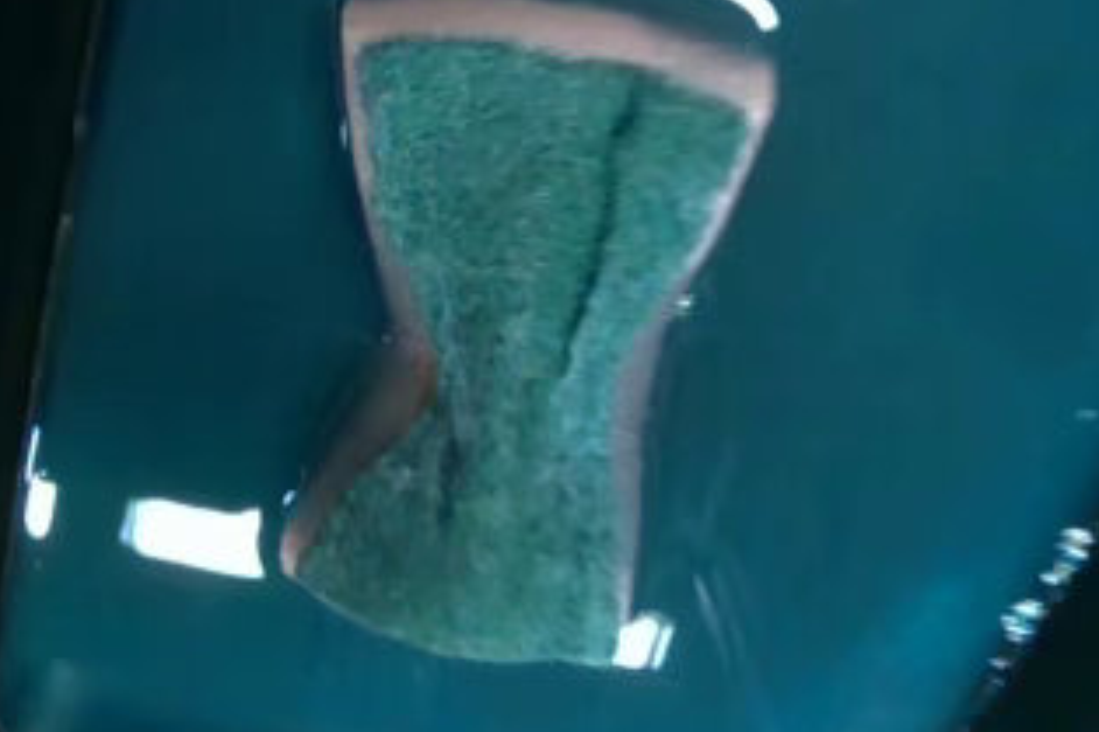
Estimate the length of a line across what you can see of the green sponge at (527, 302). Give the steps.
Actual span ≈ 9.5 cm
Opposite edges: (482, 661), (565, 1)
Span in pixels = √((565 - 482)² + (661 - 1)²) = 665 px
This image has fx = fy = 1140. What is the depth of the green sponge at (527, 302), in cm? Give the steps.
Distance from the camera = focal length · actual span / span in pixels = 1140 · 9.5 / 665 = 16.3 cm
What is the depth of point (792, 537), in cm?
19.4
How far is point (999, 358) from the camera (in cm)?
17.9
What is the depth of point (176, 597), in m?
0.196
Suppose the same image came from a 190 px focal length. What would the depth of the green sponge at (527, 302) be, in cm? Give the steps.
Distance from the camera = focal length · actual span / span in pixels = 190 · 9.5 / 665 = 2.7 cm
